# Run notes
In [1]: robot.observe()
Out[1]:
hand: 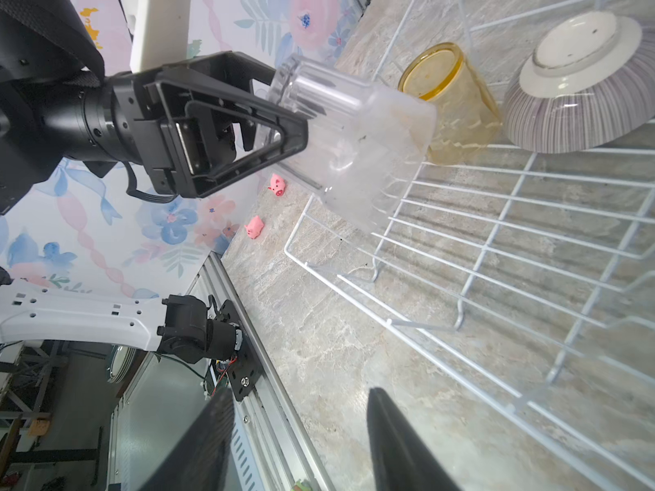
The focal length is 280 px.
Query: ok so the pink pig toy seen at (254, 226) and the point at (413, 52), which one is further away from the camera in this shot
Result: the pink pig toy seen at (254, 226)
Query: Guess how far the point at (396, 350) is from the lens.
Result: 319 millimeters
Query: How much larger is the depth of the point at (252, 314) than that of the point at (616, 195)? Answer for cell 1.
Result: 257 millimeters
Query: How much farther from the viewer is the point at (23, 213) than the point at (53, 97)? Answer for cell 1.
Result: 311 millimeters
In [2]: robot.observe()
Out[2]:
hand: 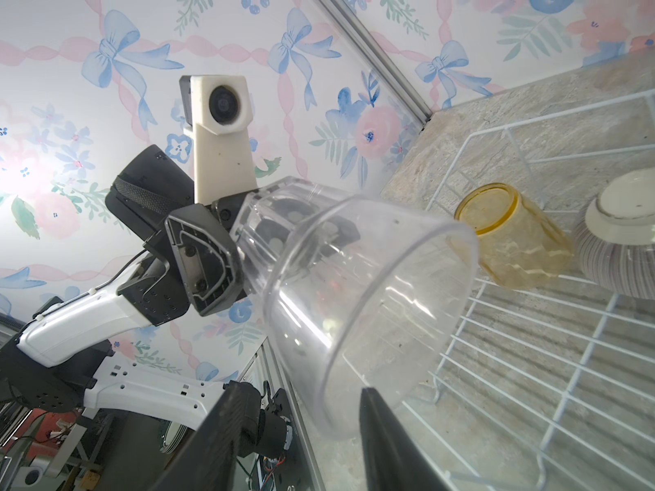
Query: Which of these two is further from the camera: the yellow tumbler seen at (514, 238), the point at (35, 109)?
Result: the point at (35, 109)
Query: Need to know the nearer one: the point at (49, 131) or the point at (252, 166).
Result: the point at (252, 166)
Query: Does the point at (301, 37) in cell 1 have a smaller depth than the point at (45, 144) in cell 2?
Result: no
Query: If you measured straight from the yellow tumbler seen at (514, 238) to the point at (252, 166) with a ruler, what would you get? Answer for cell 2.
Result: 259 millimeters
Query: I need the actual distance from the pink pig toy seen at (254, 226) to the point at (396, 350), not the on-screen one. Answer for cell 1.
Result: 392 millimeters
